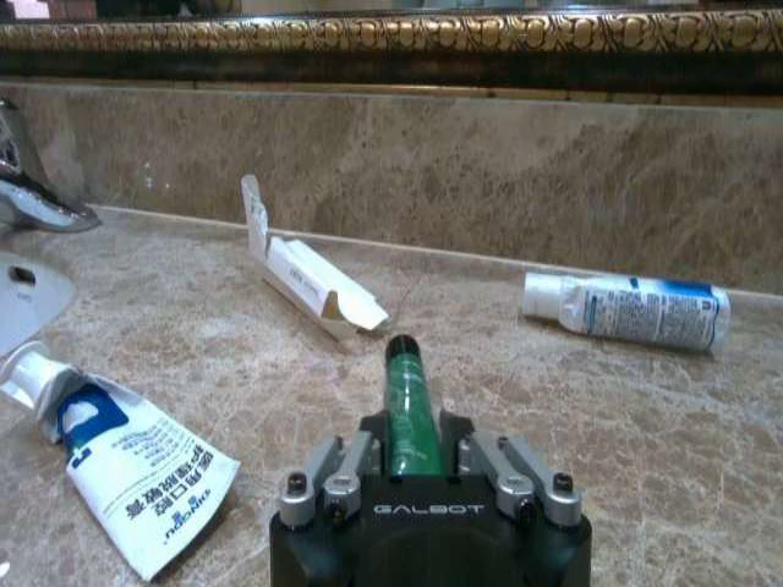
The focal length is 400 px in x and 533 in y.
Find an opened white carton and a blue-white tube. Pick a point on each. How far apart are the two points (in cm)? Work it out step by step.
Opened white carton: at (312, 274), depth ≈ 30.5 cm
Blue-white tube: at (630, 310), depth ≈ 29.2 cm
Difference in the image plane ≈ 23.7 cm
Depth difference = 30.5 - 29.2 = 1.3 cm
Straight-line distance = √(difference in the image plane² + depth difference²) = √(23.7² + 1.3²) = 23.7 cm
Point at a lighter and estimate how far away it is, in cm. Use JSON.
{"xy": [410, 404], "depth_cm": 20.7}
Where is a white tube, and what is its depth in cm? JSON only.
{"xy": [124, 466], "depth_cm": 19.5}
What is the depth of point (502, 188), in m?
0.407
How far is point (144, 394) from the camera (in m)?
0.257
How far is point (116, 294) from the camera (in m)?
0.366
